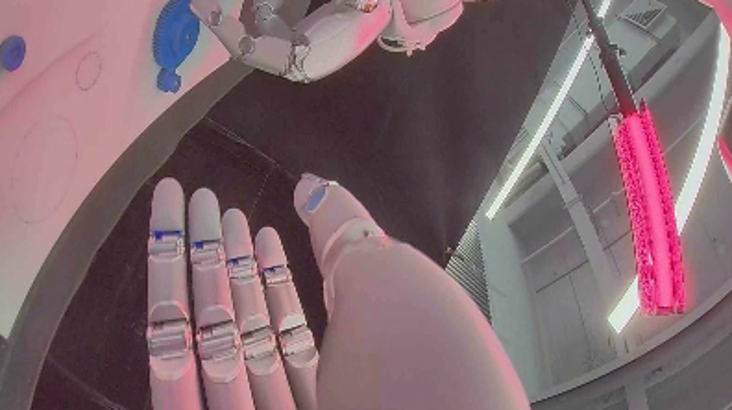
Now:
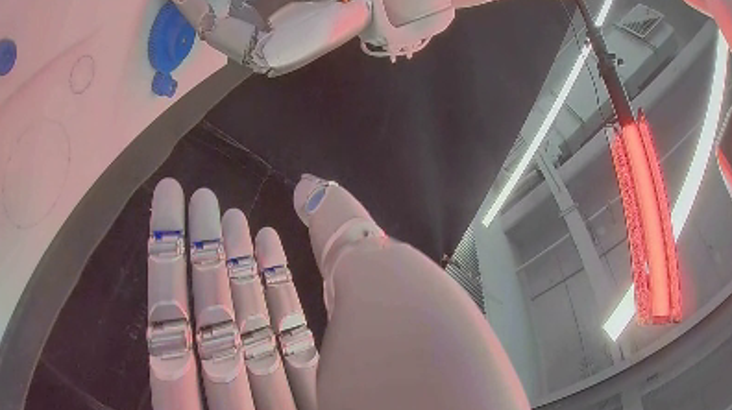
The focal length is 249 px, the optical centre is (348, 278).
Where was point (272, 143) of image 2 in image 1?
[275, 138]
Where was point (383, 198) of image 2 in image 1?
[387, 191]
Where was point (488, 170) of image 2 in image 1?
[492, 162]
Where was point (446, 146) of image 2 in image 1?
[449, 139]
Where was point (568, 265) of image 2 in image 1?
[572, 257]
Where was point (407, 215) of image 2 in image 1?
[411, 208]
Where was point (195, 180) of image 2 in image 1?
[195, 179]
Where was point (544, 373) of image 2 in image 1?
[549, 366]
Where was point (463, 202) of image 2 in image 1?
[466, 194]
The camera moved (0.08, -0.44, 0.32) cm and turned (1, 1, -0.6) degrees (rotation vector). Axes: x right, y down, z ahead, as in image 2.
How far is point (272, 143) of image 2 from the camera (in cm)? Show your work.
Match in image 1: (275, 138)
Lens distortion: too large to triangulate
Depth: about 89.9 cm
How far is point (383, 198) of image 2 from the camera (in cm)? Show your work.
Match in image 1: (387, 191)
Lens distortion: too large to triangulate
Depth: about 115.3 cm
